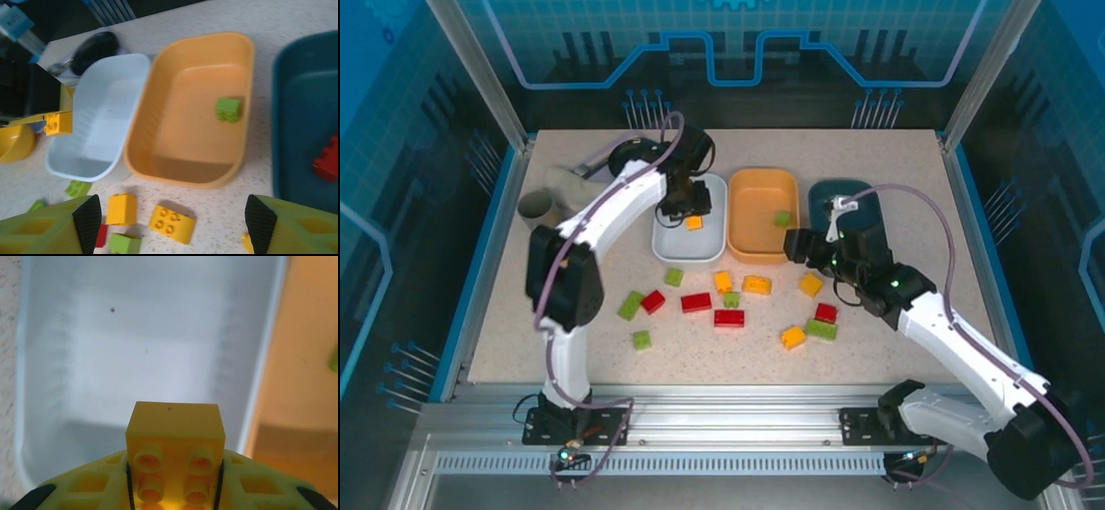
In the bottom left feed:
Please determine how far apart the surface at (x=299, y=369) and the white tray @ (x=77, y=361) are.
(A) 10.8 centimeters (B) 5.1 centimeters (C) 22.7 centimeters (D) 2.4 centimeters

(C)

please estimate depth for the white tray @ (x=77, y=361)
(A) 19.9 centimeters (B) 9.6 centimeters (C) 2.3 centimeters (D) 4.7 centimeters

(A)

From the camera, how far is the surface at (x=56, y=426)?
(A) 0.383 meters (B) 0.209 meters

(B)

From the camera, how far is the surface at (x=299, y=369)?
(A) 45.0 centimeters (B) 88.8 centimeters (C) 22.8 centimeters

(C)

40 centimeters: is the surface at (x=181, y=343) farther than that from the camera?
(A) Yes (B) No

(B)

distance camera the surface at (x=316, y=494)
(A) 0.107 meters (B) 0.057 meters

(B)

